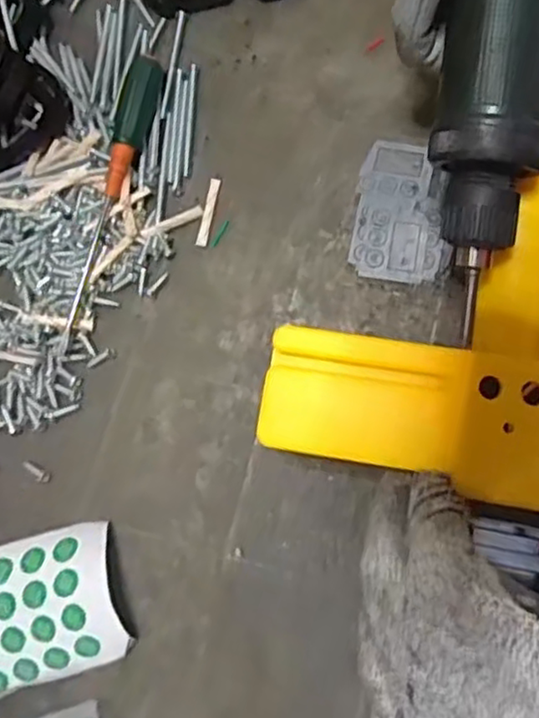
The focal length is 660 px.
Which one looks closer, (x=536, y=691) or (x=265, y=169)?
(x=536, y=691)

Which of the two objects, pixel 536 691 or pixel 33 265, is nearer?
pixel 536 691

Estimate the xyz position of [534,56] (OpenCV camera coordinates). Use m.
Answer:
(0.093, -0.106, 0.207)

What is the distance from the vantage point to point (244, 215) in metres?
0.32

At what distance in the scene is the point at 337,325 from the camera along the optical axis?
298 mm

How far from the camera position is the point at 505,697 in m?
0.20

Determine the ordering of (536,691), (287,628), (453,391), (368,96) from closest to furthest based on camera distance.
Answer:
(536,691)
(453,391)
(287,628)
(368,96)

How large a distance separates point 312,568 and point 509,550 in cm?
8.2

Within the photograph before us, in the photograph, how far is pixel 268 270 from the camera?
0.31 m

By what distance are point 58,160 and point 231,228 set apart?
0.303 feet

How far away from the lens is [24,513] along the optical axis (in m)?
0.31

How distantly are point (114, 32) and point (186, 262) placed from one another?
0.454ft

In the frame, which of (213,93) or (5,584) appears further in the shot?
(213,93)

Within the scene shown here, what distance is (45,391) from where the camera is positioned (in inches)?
12.52

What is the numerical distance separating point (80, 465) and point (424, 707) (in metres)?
0.17

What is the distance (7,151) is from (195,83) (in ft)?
0.33

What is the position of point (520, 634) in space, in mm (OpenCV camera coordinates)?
(71, 75, 194)

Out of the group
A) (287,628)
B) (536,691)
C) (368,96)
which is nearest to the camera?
(536,691)

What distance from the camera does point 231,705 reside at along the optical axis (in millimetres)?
286

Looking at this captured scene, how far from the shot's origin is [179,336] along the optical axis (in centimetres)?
31.3

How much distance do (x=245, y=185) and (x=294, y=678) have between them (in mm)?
212

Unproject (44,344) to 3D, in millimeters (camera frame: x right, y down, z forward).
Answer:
(-101, -10, 321)

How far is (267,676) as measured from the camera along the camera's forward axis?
285mm
